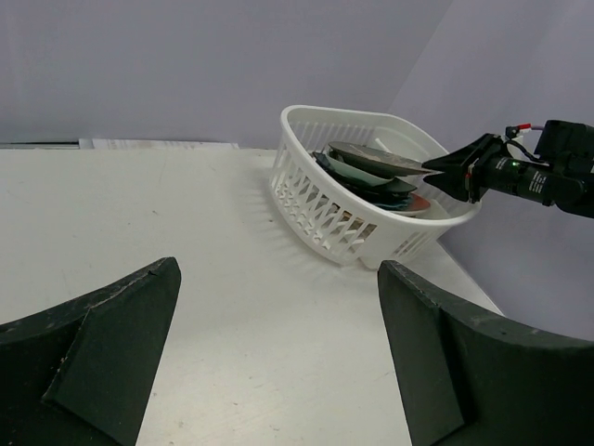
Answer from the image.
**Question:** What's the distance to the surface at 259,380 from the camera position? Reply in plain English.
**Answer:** The depth of the surface at 259,380 is 46 centimeters.

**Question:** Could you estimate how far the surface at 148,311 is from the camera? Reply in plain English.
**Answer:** The surface at 148,311 is at a depth of 12 centimeters.

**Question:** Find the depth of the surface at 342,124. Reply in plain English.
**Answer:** The depth of the surface at 342,124 is 77 centimeters.

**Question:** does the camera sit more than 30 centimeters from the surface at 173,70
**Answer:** Yes

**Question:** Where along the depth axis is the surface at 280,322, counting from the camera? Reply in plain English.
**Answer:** The surface at 280,322 has a depth from the camera of 53 centimeters.

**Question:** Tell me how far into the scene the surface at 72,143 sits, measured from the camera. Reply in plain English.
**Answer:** The estimated depth of the surface at 72,143 from the camera is 67 centimeters.

